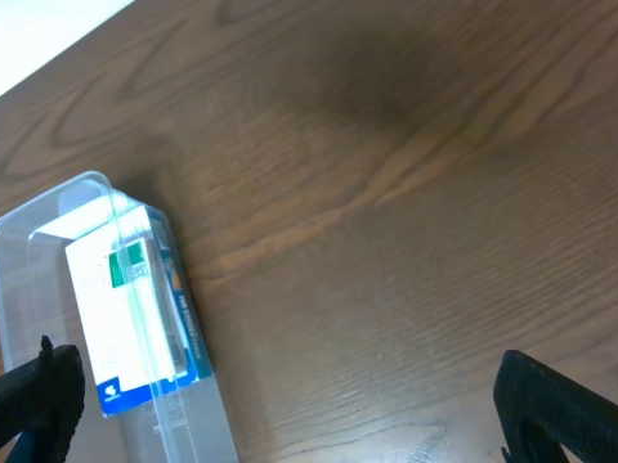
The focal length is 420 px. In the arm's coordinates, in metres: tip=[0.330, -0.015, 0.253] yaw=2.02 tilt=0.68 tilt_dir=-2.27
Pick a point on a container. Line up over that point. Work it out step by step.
Container: pixel (170, 430)
Going straight down, the gripper lands at: (392, 328)
Offset right in the picture ≈ -0.204 m
Offset up in the picture ≈ -0.096 m
Picture right, in the arm's axes = (cos(yaw), sin(yaw)) = (cos(2.02), sin(2.02)) = (-0.434, 0.901)
Picture up, in the arm's axes = (-sin(yaw), cos(yaw)) = (-0.901, -0.434)
Move = offset right × picture right + offset up × picture up = -0.204 × (-0.434, 0.901) + (-0.096) × (-0.901, -0.434) = (0.175, -0.142) m
Goal = tip + move = (0.330, -0.015) + (0.175, -0.142) = (0.505, -0.157) m
Length of the move = √(0.175² + (-0.142)²) = 0.225 m
Already lined up (within 0.02 m)? 0.225 ≥ 0.02, so no
